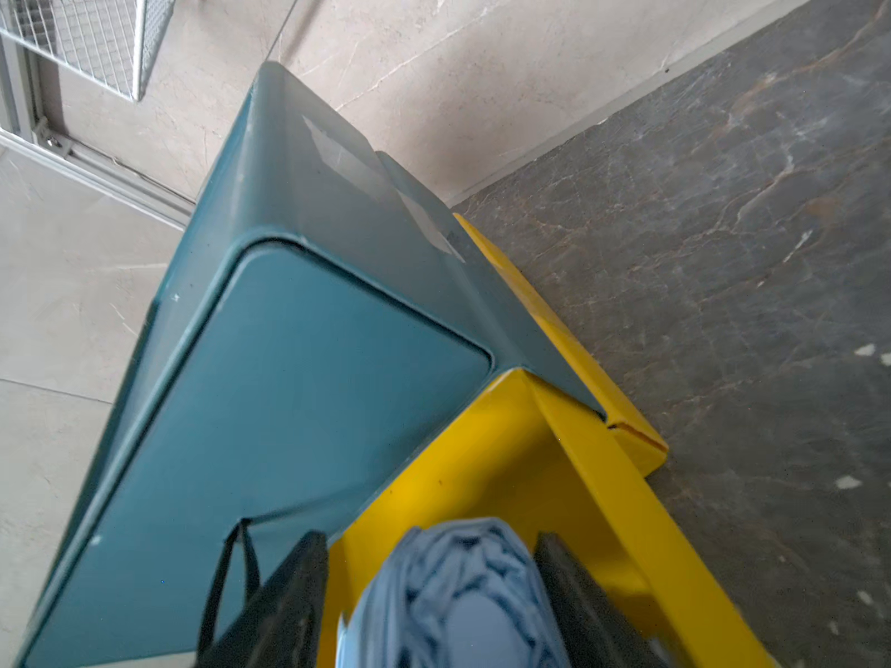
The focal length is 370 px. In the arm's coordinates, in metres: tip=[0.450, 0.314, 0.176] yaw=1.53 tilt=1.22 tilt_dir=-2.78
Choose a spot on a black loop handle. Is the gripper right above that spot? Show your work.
Black loop handle: pixel (240, 534)
Going straight down, the gripper lands at: (437, 548)
Gap right in the image ≈ -0.060 m
Gap up in the image ≈ 0.005 m
Image right, in the arm's axes = (cos(yaw), sin(yaw)) = (cos(1.53), sin(1.53)) = (0.041, 0.999)
Image up, in the arm's axes = (-sin(yaw), cos(yaw)) = (-0.999, 0.041)
Move = gap right · image right + gap up · image up = -0.060 · (0.041, 0.999) + 0.005 · (-0.999, 0.041) = (-0.007, -0.060) m
Target = tip + move = (0.450, 0.314) + (-0.007, -0.060) = (0.443, 0.254) m
Distance to move = √((-0.007)² + (-0.060)²) = 0.060 m
Lined up (within 0.02 m)? 0.060 ≥ 0.02, so no
